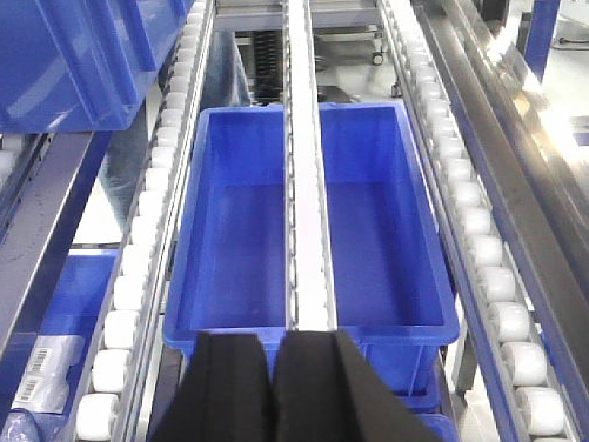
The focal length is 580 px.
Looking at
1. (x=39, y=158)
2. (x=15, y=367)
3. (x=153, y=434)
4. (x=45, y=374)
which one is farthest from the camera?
(x=45, y=374)

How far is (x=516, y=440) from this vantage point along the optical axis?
387 millimetres

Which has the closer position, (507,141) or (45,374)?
(507,141)

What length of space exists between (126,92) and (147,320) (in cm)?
23.9

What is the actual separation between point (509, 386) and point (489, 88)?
1.286 feet

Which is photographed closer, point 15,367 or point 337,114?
point 15,367

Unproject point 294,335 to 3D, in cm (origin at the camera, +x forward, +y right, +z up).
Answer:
(11.1, 0.0, -2.2)

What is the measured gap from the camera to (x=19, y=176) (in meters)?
0.59

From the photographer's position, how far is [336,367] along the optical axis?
0.10 m

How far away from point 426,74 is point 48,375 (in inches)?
30.66

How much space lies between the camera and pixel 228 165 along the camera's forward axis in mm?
1057

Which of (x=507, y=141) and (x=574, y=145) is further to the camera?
(x=507, y=141)

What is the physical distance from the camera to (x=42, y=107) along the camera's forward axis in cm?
55.7

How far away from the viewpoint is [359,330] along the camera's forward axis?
67.9 cm

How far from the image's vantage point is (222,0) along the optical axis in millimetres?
942

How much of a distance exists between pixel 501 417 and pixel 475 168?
0.971 feet

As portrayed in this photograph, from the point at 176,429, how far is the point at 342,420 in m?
0.03

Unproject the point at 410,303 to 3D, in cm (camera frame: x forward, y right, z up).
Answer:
(86.4, 17.0, -12.1)

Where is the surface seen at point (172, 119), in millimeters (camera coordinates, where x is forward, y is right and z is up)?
(655, -138, 116)

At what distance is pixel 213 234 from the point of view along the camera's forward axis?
98.9 cm

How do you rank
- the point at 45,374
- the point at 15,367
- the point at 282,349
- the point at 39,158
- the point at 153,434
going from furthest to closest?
the point at 45,374 → the point at 39,158 → the point at 15,367 → the point at 282,349 → the point at 153,434

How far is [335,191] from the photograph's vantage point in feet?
3.53

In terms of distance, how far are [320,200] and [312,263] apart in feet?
0.28
